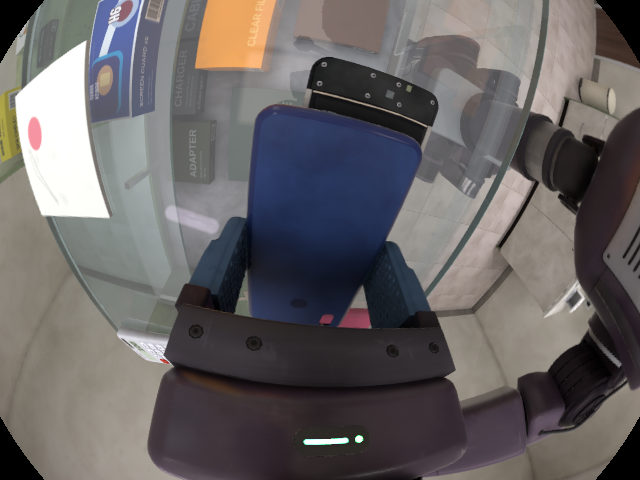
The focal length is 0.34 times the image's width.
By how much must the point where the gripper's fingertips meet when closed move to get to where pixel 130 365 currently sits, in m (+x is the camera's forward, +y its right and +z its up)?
(0.898, -1.430, -0.942)

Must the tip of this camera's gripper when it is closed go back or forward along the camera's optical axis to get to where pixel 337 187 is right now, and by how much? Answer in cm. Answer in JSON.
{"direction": "back", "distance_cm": 3.4}

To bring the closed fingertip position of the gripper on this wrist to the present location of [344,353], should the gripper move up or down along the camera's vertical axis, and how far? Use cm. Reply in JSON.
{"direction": "down", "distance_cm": 2.5}

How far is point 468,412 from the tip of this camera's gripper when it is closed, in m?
0.296

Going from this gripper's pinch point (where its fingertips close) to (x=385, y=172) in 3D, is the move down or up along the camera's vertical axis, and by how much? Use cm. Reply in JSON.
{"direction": "up", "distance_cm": 3.8}

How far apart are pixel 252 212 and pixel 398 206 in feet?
0.236

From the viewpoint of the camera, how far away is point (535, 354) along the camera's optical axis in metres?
1.226

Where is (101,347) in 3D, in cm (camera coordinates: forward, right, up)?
(99.8, -178.4, -87.8)

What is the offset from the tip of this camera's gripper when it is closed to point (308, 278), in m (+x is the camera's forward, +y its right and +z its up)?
(0.003, -0.002, -0.015)

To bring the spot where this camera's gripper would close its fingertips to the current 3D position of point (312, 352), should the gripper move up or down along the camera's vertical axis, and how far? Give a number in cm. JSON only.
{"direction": "down", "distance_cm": 2.4}

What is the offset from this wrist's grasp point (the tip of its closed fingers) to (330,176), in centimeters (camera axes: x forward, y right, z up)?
(-3.8, 0.9, 3.6)

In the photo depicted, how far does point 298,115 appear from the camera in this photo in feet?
0.251

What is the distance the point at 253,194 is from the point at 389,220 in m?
0.068

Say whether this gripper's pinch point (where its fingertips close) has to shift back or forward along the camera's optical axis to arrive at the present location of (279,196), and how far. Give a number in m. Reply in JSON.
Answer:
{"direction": "back", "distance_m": 0.032}

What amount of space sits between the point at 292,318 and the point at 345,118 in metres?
0.142

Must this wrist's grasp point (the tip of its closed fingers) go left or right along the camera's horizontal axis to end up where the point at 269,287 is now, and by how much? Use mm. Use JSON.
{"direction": "left", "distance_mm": 28}

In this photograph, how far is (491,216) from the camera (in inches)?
55.56

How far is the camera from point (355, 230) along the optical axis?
11.2 centimetres

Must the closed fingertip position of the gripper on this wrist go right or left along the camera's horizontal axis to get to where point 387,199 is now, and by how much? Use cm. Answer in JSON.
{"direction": "right", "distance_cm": 3.7}

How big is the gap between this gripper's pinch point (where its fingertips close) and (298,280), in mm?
19
